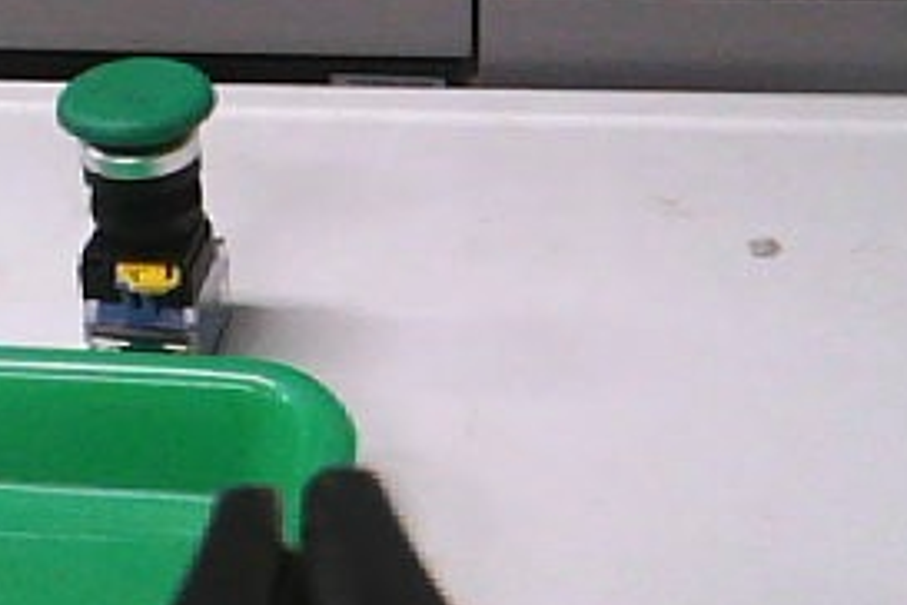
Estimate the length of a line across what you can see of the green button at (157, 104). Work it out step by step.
Real size ≈ 3.6 cm
Edge pixels: (61, 104), (214, 104)
Apparent size = 214 - 61 = 153 px
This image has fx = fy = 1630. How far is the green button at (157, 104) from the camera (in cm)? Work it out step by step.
Depth = focal length × real size / apparent size = 1630 × 3.6 / 153 = 38.4 cm
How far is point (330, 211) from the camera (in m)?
0.487
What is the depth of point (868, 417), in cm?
39.2
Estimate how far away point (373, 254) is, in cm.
46.6
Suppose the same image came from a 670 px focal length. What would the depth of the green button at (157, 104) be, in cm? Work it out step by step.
Depth = focal length × real size / apparent size = 670 × 3.6 / 153 = 15.8 cm
